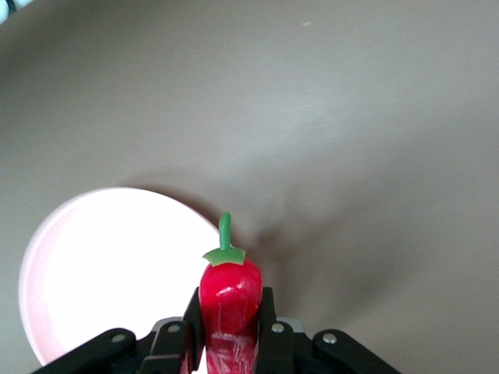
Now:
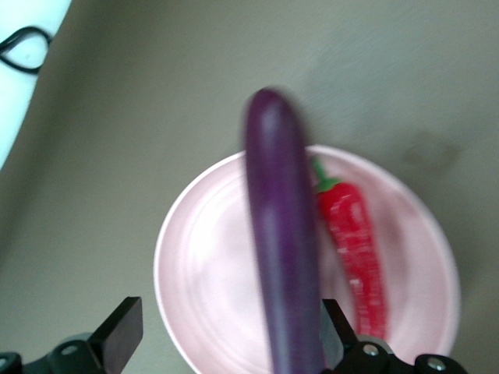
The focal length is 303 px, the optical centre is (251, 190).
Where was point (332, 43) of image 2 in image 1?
[238, 134]
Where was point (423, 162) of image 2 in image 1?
[267, 249]
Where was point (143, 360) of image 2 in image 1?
out of view
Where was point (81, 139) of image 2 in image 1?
[8, 108]
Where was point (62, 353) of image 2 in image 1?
on the gripper
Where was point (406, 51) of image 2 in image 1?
[285, 166]
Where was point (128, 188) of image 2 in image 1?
[36, 169]
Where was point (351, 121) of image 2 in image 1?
[229, 198]
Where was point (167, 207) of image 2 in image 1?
[64, 199]
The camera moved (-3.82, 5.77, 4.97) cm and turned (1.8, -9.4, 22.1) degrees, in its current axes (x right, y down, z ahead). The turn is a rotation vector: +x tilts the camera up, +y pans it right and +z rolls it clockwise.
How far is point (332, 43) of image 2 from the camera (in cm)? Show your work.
In image 1: (238, 134)
Lens distortion: small
With the camera's turn undone = (238, 134) rotated by (-1.8, 9.4, -22.1) degrees = (268, 143)
Parallax in y = 143 - 43 = 100 px
Pixels from centre = 143 - 190 = -47 px
Depth = (focal length * move down - pixels from centre * move ahead) / parallax = (303 * 5.77 - (-47) * 4.97) / 100 = (1748.31 - (-233.59)) / 100 = 1981.9 / 100 = 19.8 cm
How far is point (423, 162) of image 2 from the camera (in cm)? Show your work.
In image 1: (267, 249)
Lens distortion: small
With the camera's turn undone = (267, 249) rotated by (-1.8, 9.4, -22.1) degrees = (341, 240)
Parallax in x = 341 - 423 = -82 px
Pixels from centre = 341 - 251 = 90 px
Depth = (focal length * move right - pixels from centre * move ahead) / parallax = (303 * (-3.82) - 90 * 4.97) / (-82) = (-1157.46 - 447.3) / (-82) = -1604.76 / (-82) = 19.6 cm
